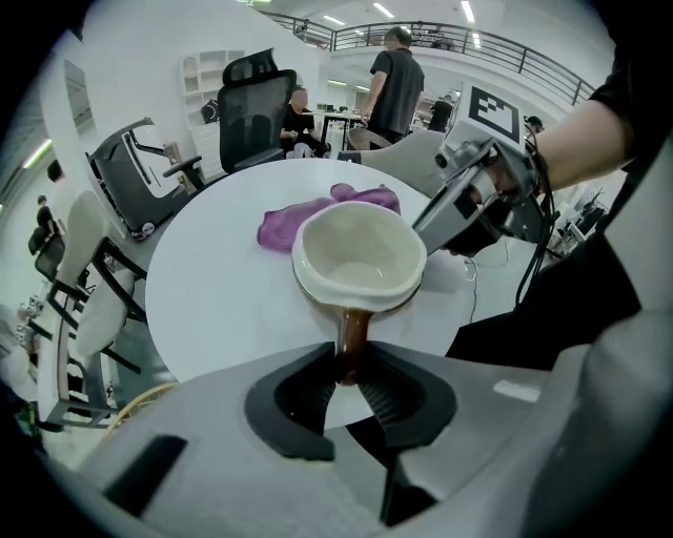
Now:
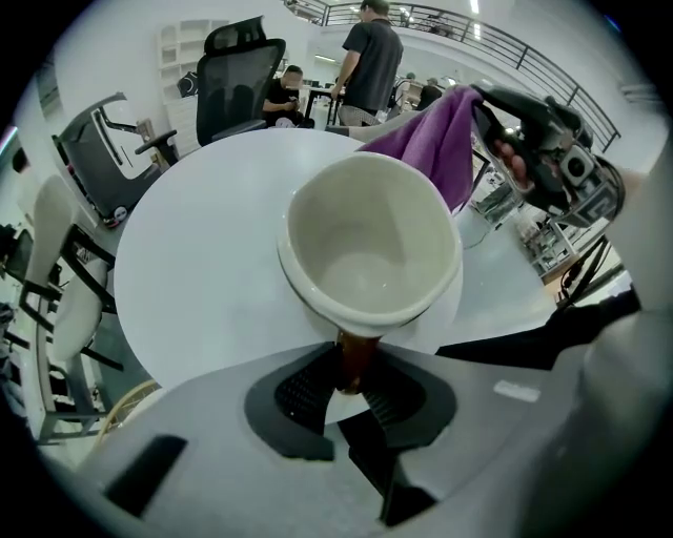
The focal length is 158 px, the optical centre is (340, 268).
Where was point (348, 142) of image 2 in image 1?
[358, 169]
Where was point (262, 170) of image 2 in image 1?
[280, 198]
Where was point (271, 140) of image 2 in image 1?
[288, 169]
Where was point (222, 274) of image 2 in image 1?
[244, 288]
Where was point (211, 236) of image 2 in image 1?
[236, 256]
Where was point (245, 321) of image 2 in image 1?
[262, 328]
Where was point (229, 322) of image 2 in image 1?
[248, 328]
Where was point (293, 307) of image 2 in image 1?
[304, 318]
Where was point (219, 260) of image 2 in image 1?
[242, 276]
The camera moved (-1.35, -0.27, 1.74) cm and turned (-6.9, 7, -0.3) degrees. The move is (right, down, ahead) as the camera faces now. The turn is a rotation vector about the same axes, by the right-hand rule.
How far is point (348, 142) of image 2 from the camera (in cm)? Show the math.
In image 1: (358, 169)
Lens distortion: too large to triangulate
Depth by eye ≈ 30.9 cm
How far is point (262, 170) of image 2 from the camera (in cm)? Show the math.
In image 1: (280, 198)
Lens distortion: too large to triangulate
Depth by eye ≈ 21.1 cm
